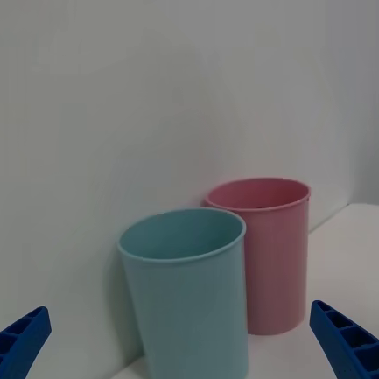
(1) Looking from the camera, how much further away is the pink bin seen at 267,255 than pixel 54,260? Reply in plain English.
Solution: About 75 millimetres further away.
(2) Looking from the camera, how much further away is pixel 269,236 than the light blue bin seen at 189,303? Reply in plain English.
Solution: About 105 millimetres further away.
(3) Looking from the camera, how much further away is pixel 314,56 than pixel 17,51? Reply in plain English.
Solution: About 383 millimetres further away.
(4) Looking from the camera, how much further away is pixel 173,185 than pixel 68,220? Reply in plain English.
Solution: About 111 millimetres further away.
(5) What is the depth value of pixel 145,236? Reply in plain English.
Solution: Roughly 491 millimetres.
